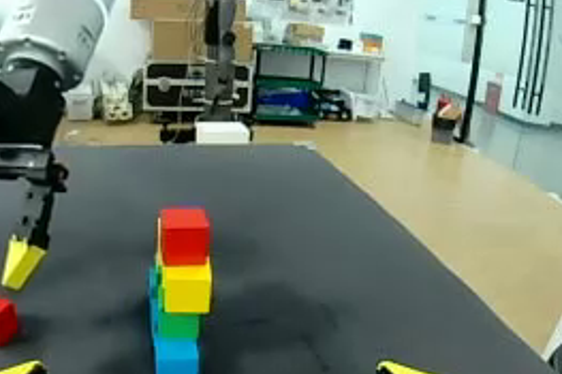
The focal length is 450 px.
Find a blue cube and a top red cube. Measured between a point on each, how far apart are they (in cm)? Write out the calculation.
Blue cube: pixel (178, 355), depth ≈ 30.7 cm
Top red cube: pixel (182, 225), depth ≈ 29.7 cm
Gap in the image plane ≈ 9.3 cm
Depth gap = 30.7 − 29.7 = 1.0 cm
Total distance = √(gap in the image plane² + depth gap²) = √(9.3² + 1.0²) = 9.4 cm
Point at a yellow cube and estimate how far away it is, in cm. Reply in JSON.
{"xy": [186, 285], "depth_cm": 29.4}
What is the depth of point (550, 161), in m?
3.104
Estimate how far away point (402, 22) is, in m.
4.611
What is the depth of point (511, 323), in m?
1.573
